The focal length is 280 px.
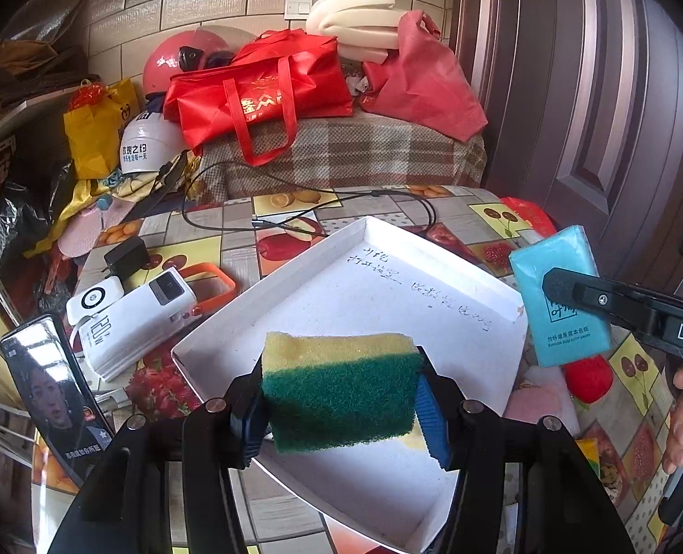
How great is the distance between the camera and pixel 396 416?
0.319 ft

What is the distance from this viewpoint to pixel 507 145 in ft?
2.154

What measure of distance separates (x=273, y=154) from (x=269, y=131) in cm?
5.2

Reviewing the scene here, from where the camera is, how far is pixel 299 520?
0.494ft

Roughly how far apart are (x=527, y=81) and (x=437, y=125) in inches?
14.15

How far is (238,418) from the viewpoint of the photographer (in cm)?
7.1

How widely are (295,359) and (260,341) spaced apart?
7.49 inches

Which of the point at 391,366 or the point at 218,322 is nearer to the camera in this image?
the point at 391,366

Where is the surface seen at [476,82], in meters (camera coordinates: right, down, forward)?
(0.401, -0.586, 0.624)

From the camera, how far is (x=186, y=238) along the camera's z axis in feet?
1.335

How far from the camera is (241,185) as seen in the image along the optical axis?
605mm

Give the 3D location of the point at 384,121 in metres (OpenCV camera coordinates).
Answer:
(0.102, -0.377, 0.601)

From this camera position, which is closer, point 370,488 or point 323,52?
point 370,488

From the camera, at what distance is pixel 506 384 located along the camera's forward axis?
214 mm

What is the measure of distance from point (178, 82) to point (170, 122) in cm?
13.7

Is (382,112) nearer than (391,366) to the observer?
No

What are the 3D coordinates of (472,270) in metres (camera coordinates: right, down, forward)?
(0.163, -0.009, 0.324)

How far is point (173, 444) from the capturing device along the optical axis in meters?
0.062

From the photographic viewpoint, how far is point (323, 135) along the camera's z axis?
0.574m

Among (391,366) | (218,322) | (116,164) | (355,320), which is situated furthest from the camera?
(116,164)

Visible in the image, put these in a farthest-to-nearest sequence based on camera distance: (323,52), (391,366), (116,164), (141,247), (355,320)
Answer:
(116,164) > (323,52) > (141,247) > (355,320) > (391,366)

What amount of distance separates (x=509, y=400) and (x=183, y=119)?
2.316 feet

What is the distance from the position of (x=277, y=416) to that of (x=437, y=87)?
70.9 centimetres
